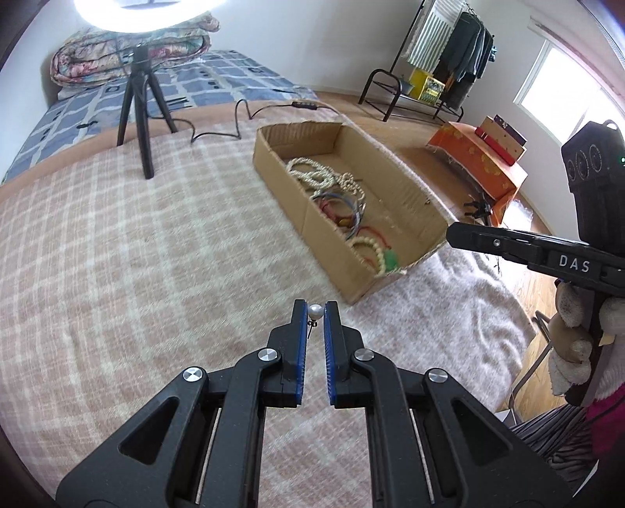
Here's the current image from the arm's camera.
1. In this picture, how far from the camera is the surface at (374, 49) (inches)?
60.9
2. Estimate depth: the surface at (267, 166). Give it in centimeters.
29.4
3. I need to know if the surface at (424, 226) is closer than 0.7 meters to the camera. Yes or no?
yes
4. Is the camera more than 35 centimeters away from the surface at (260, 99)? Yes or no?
yes
